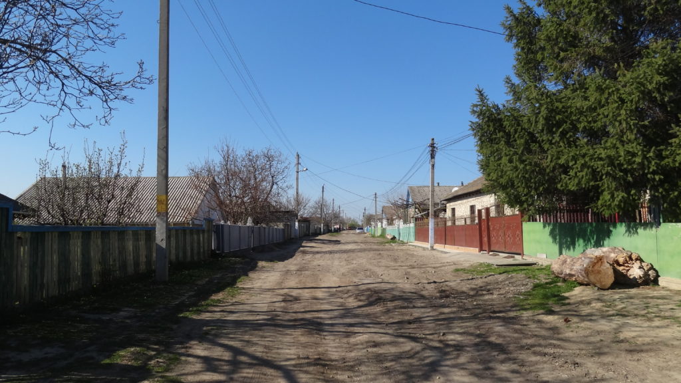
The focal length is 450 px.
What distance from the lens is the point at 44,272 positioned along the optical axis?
720 centimetres

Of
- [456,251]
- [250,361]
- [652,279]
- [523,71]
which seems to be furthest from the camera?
[456,251]

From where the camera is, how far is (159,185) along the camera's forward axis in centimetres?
1100

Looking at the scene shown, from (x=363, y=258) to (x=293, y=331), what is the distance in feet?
48.4

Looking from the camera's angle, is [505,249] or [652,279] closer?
[652,279]

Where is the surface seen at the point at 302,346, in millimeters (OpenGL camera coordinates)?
(-483, -1989, -5797)

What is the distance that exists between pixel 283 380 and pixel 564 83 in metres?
11.0

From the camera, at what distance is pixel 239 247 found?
23.0m

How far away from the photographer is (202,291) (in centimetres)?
1030

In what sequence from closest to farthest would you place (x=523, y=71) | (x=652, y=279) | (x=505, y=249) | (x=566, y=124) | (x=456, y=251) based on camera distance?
(x=652, y=279) < (x=566, y=124) < (x=523, y=71) < (x=505, y=249) < (x=456, y=251)

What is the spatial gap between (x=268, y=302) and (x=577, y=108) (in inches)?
322

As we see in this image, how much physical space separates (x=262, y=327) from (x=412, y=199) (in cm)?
4884

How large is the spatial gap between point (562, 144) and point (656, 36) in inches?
136

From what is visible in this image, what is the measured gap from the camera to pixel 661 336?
579 centimetres

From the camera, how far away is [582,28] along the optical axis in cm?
1148

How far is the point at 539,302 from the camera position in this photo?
27.8 ft

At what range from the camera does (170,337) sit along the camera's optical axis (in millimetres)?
6121

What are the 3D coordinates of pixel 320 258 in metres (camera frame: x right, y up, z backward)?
(-0.95, -3.17, -21.17)

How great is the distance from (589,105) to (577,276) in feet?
12.3

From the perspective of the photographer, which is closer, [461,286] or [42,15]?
[42,15]

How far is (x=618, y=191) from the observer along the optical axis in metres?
9.45

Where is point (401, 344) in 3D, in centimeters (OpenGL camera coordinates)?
(79, -199, -585)
